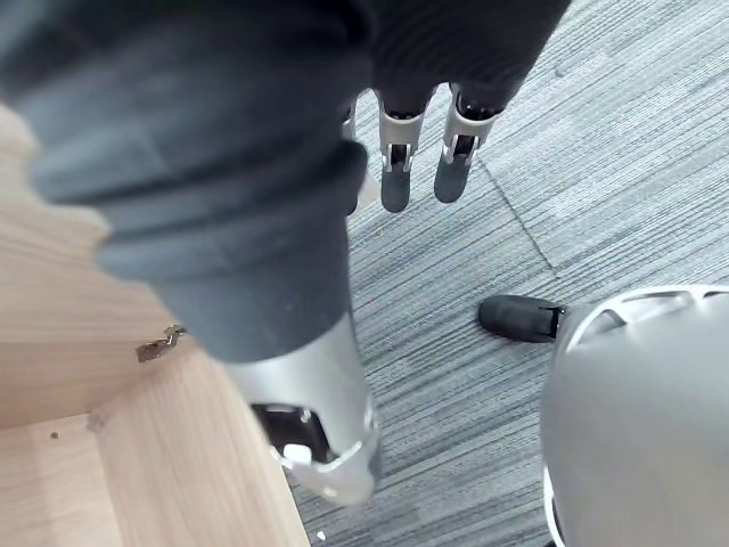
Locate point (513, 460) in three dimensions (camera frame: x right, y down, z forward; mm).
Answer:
(241, 265, 525)

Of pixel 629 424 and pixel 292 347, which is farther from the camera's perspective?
pixel 629 424

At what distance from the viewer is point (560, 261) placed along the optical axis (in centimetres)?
53.5

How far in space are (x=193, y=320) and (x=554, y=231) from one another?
598mm

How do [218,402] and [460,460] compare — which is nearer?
[460,460]

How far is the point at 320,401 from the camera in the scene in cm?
7.1

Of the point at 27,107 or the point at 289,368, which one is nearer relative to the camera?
the point at 27,107

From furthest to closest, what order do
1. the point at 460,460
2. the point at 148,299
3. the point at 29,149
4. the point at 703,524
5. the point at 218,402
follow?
the point at 218,402 → the point at 460,460 → the point at 148,299 → the point at 29,149 → the point at 703,524

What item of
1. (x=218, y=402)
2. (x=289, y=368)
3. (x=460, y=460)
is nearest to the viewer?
(x=289, y=368)

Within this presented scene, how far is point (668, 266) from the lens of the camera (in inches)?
19.24

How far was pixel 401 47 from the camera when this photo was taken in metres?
0.067

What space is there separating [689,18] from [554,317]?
0.513m

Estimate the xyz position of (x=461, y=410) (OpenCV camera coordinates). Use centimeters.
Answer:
(17.4, 20.1, 55.8)

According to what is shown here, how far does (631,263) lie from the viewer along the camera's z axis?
1.653ft

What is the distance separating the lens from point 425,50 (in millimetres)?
69

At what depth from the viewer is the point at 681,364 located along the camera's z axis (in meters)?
0.141

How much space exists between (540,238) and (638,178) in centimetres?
15.9

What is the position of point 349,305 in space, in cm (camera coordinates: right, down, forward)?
(-0.1, 0.4, 7.1)

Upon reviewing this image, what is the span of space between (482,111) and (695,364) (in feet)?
0.434

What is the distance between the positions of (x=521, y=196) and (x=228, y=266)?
0.607 m

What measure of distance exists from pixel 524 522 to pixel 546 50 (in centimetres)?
75.2

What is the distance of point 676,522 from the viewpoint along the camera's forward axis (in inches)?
4.41

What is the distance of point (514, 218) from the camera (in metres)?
0.565
